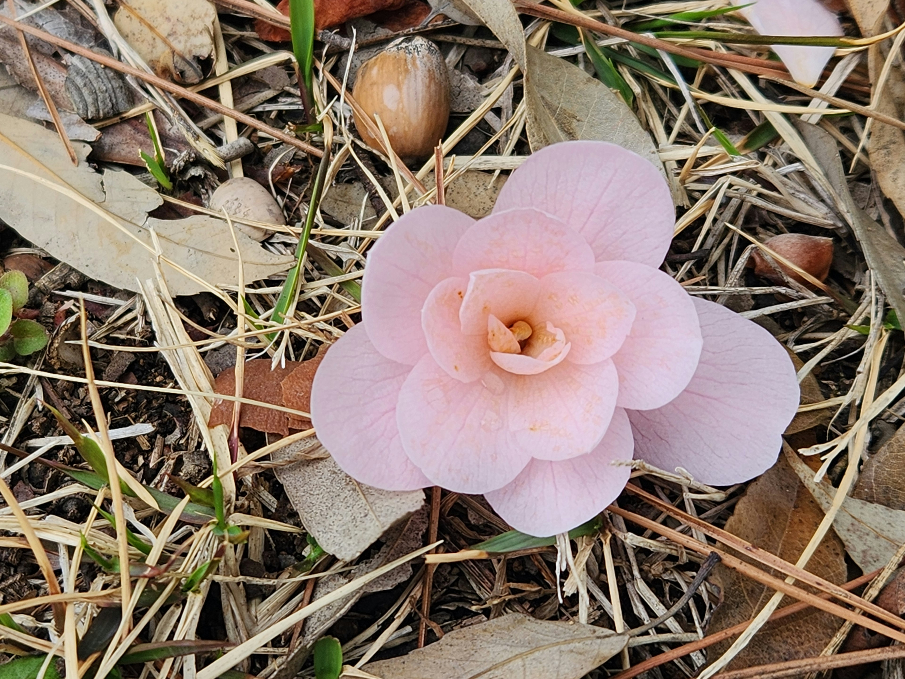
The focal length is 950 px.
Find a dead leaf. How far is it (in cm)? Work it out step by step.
Position in the image: (785, 539)
Edges: (770, 662), (785, 461)
Span in pixels = √((785 - 770)² + (662 - 461)²) = 202 px
True span ≈ 3.1 cm
Depth = focal length · true span / span in pixels = 950 · 3.1 / 202 = 14.6 cm
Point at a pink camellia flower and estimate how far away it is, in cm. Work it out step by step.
Position in the image: (547, 351)
Edges: (326, 355), (782, 348)
Span in pixels = √((782 - 326)² + (355 - 348)²) = 456 px
True span ≈ 6.4 cm
Depth = focal length · true span / span in pixels = 950 · 6.4 / 456 = 13.3 cm
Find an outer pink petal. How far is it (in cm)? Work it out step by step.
Position in the image: (598, 197)
Edges: (520, 167), (672, 226)
Span in pixels = √((672 - 520)² + (226 - 167)²) = 163 px
True span ≈ 2.3 cm
Depth = focal length · true span / span in pixels = 950 · 2.3 / 163 = 13.4 cm
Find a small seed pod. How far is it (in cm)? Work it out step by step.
Position in the image: (405, 96)
Edges: (403, 39), (409, 159)
Span in pixels = √((409 - 403)² + (159 - 39)²) = 120 px
True span ≈ 2.0 cm
Depth = focal length · true span / span in pixels = 950 · 2.0 / 120 = 15.8 cm
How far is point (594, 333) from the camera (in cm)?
13.1
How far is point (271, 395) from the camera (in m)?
0.15
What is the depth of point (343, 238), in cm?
16.5
